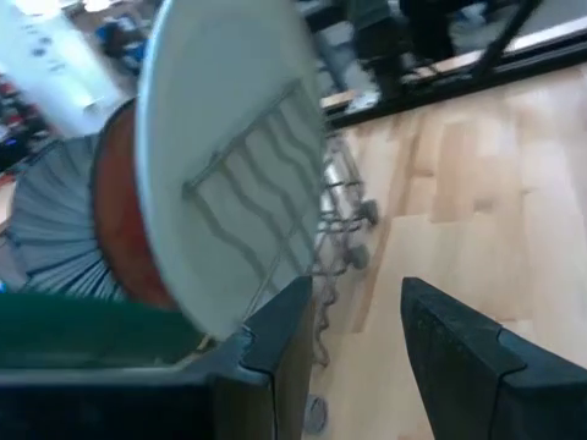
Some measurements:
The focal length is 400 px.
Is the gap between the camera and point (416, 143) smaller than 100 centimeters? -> yes
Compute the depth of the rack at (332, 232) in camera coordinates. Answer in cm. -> 46.1
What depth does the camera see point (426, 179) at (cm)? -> 46.9
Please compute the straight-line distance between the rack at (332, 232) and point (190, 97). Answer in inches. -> 11.0
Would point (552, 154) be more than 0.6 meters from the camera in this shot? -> no
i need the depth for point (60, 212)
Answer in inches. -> 14.9
